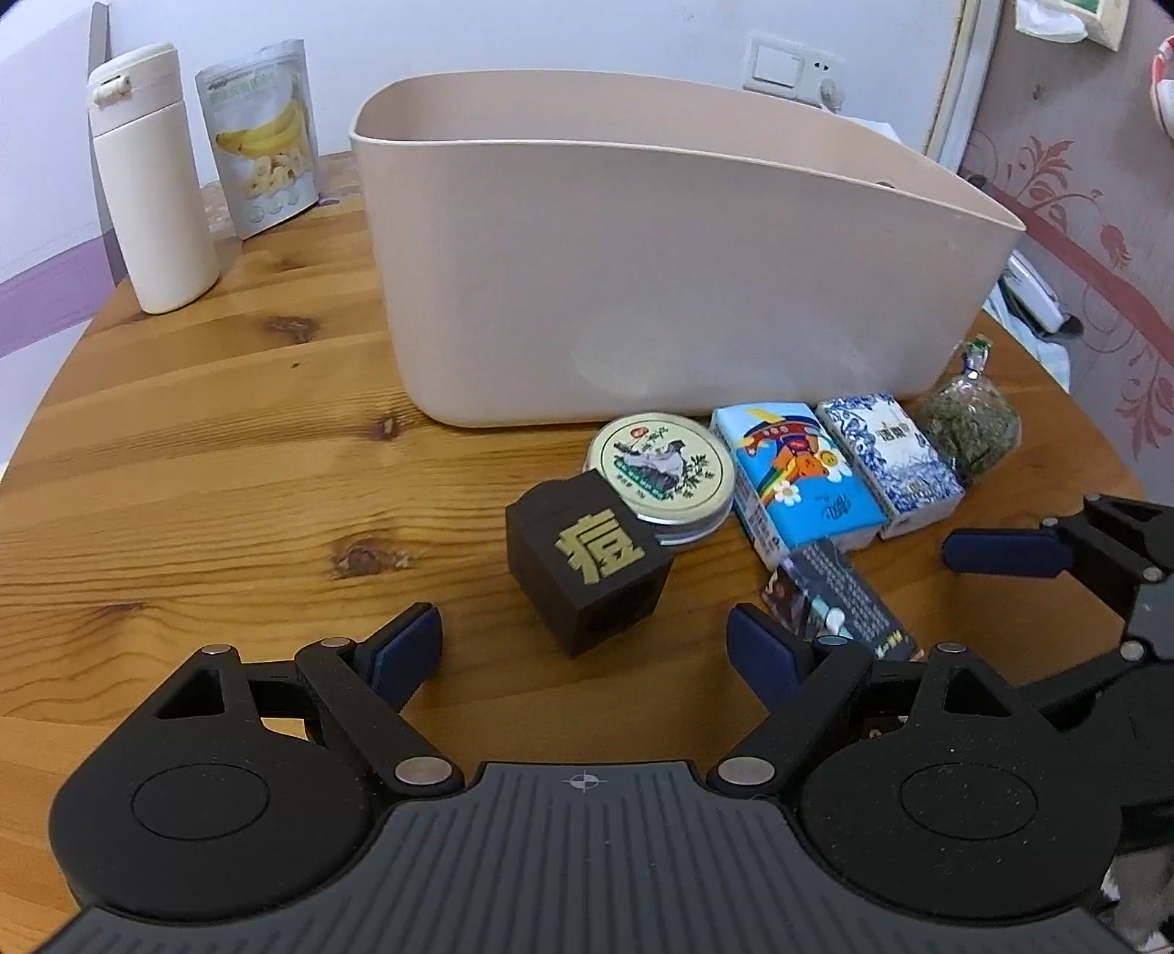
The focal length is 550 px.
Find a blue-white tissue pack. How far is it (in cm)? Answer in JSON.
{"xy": [887, 455], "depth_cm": 20.0}
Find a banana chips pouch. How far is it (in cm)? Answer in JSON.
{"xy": [259, 138], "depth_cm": 30.5}
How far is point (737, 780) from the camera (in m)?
0.059
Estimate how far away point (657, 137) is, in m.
0.296
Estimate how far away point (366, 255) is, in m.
0.319
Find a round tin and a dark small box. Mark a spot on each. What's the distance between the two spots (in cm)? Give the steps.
Round tin: at (661, 470), depth ≈ 18.4 cm
Dark small box: at (837, 601), depth ≈ 15.1 cm
Difference across the image ≈ 6.5 cm
Depth difference = 18.4 - 15.1 = 3.3 cm
Distance = √(difference across the image² + depth difference²) = √(6.5² + 3.3²) = 7.3 cm
